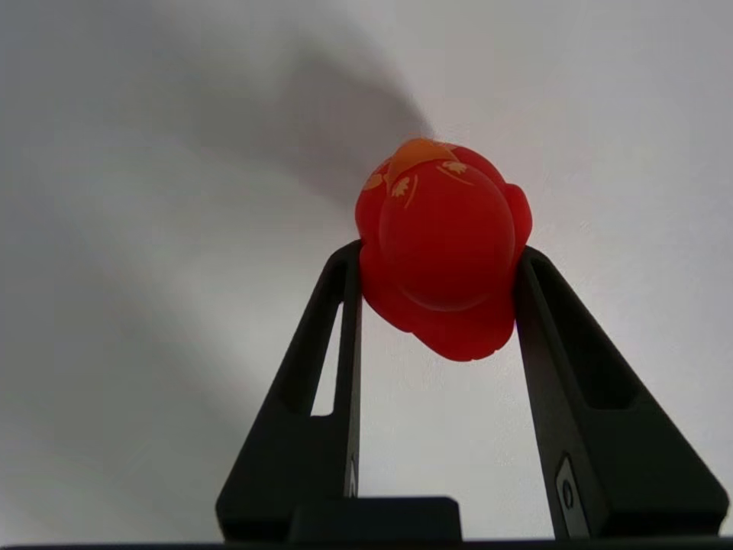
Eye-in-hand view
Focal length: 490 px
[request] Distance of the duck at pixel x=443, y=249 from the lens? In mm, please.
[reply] approximately 100 millimeters
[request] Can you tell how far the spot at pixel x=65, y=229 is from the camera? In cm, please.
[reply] approximately 15.1 centimeters
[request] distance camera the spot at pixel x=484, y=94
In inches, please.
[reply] approximately 5.5 inches
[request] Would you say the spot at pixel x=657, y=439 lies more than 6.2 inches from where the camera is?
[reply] no
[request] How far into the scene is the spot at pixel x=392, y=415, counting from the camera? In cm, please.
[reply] approximately 17.0 centimeters
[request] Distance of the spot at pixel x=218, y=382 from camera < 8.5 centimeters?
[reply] no
